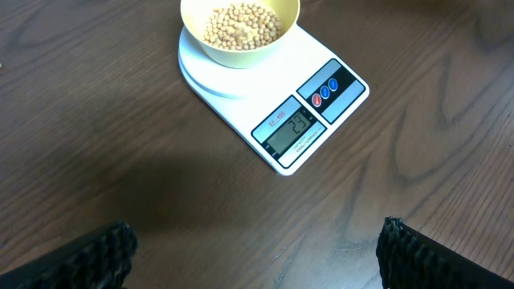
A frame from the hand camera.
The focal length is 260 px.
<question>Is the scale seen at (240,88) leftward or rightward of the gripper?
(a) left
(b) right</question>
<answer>a</answer>
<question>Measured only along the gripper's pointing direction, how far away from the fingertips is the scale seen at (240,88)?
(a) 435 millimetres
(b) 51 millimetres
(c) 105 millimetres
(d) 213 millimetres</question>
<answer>d</answer>
